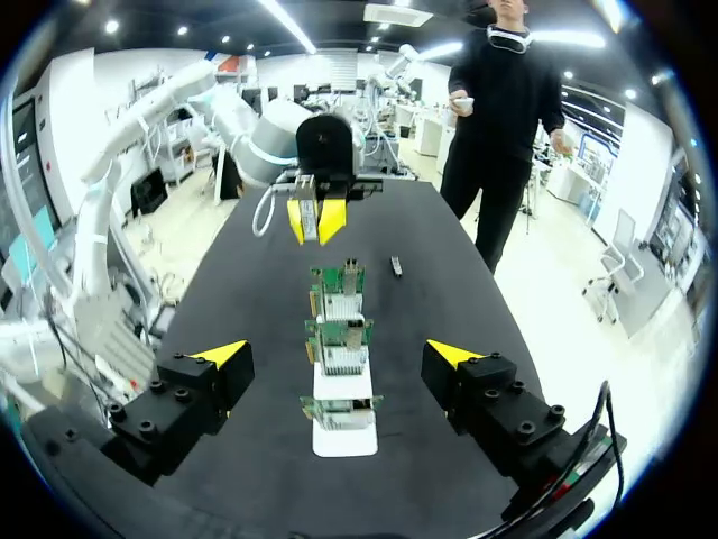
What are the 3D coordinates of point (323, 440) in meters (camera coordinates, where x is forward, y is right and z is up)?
(0.239, -0.029, -0.228)

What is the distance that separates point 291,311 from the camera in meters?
0.404

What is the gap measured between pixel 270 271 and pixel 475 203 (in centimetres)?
259.7

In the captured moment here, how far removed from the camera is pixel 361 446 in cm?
23.4

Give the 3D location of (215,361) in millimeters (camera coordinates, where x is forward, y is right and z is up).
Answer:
(76, -50, -38)

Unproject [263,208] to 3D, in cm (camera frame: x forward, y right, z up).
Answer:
(67.1, -25.0, 16.3)

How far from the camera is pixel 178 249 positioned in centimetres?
179.9

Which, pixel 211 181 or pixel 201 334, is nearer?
pixel 201 334

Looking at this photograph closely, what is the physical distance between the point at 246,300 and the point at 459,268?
0.444 meters

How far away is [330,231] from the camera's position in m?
0.211

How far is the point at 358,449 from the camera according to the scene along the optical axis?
23.1cm

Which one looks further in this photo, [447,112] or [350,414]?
[447,112]

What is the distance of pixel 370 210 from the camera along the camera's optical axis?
25.78 inches

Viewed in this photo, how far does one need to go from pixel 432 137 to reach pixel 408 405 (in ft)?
13.458

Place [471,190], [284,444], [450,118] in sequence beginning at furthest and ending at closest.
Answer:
[450,118], [471,190], [284,444]

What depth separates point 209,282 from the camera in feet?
1.483

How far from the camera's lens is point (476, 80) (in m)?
0.650

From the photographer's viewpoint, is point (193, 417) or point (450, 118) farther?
point (450, 118)

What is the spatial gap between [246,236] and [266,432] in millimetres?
464

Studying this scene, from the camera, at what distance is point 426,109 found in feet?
12.733

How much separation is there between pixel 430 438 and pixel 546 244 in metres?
2.639

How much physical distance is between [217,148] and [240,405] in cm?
281.2

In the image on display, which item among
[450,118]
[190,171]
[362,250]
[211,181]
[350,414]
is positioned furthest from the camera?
[190,171]
